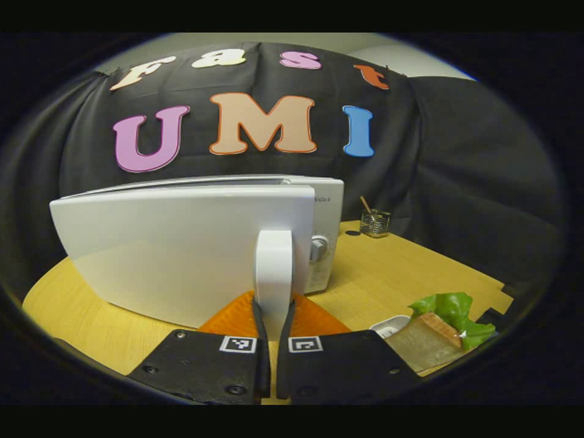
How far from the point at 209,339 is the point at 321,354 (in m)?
0.05

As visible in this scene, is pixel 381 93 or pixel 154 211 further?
pixel 381 93

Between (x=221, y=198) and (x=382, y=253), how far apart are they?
498mm

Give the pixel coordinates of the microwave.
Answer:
[326, 201]

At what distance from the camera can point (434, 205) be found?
65.8 centimetres

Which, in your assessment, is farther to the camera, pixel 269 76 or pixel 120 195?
pixel 269 76

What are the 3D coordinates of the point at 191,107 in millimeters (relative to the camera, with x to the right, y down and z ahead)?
(-312, -415, 464)

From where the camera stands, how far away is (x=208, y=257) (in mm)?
147

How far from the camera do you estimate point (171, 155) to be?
502 mm

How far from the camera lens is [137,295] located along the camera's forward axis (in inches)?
6.35

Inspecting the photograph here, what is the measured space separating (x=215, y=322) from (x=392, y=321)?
0.802 feet

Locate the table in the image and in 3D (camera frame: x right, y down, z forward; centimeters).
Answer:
(407,274), at (27.6, 14.4, 38.3)

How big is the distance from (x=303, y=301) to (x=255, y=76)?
736mm

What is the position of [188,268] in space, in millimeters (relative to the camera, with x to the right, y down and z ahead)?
(-92, 50, 150)

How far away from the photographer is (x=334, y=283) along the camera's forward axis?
36.5cm

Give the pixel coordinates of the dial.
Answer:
(317,248)

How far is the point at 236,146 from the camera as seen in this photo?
563 millimetres

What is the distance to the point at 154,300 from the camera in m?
0.16

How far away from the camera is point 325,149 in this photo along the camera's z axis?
2.137 feet

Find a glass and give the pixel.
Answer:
(374, 222)

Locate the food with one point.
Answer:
[441, 332]

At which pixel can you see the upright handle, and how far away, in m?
[274, 267], 0.115 m

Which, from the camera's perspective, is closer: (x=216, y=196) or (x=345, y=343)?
(x=345, y=343)
